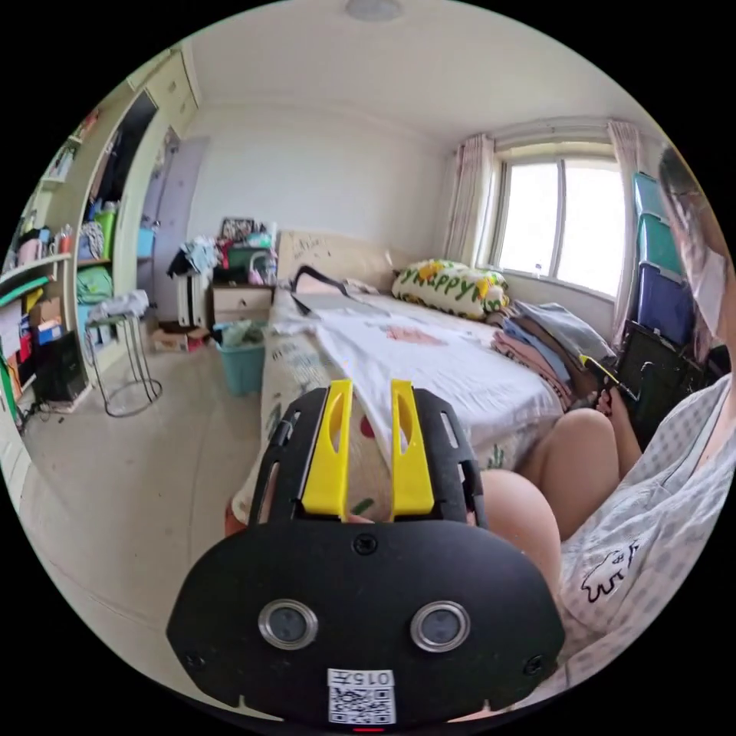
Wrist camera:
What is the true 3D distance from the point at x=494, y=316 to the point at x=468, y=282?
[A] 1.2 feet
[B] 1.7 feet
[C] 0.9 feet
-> A
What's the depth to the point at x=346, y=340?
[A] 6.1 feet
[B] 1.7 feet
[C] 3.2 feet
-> B
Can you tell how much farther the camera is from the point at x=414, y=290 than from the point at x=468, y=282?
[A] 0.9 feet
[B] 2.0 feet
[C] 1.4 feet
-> C
